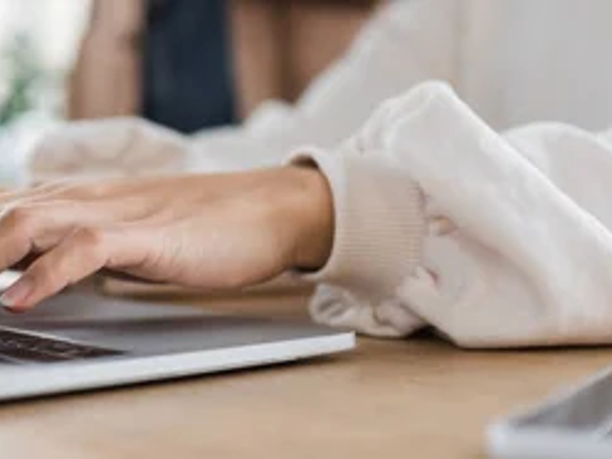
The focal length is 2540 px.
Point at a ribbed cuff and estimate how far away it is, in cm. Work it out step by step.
Pixel: (368, 223)
Edges: (354, 154), (383, 297)
Apparent span = √((383 - 354)² + (297 - 154)²) = 146 px
Real span ≈ 6.9 cm
Depth = focal length × real span / apparent span = 2540 × 6.9 / 146 = 120.0 cm
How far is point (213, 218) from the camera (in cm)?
118.9
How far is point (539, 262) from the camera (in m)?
1.122
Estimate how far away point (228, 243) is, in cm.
119.1
